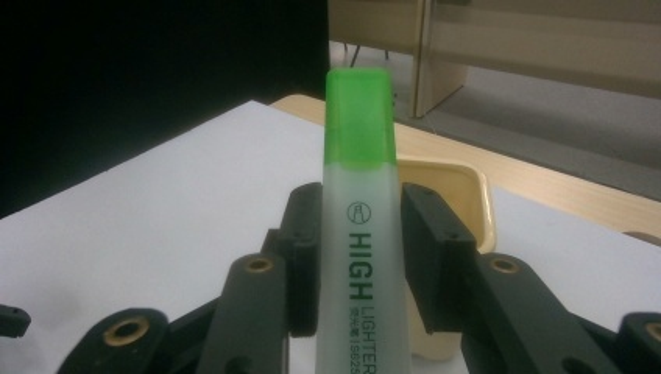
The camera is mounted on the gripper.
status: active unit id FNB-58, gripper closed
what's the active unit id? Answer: the active unit id is FNB-58.
Find the depth of the point at 351,162. (in centimetres) No need to be exact. Number only. Answer: 9
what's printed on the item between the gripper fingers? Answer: it has a small round logo and the words high lighter in dark lettering.
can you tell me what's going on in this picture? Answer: a black gripper is holding a green-capped highlighter upright over a white-covered table, with a cream container behind it.
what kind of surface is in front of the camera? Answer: a wooden table with a white covering
